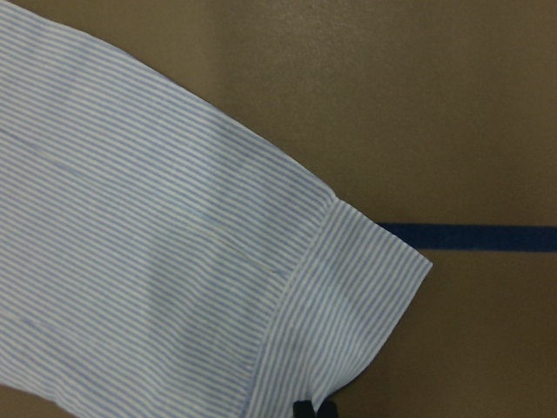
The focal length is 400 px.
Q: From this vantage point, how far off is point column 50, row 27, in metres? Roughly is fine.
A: Around 0.17 m.
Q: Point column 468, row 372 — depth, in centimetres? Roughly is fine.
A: Around 15 cm.
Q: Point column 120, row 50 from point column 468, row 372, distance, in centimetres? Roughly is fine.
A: 19 cm
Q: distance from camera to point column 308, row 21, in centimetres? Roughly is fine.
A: Roughly 16 cm from the viewpoint.
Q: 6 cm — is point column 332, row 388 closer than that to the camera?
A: No.
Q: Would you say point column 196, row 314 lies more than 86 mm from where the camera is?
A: Yes.
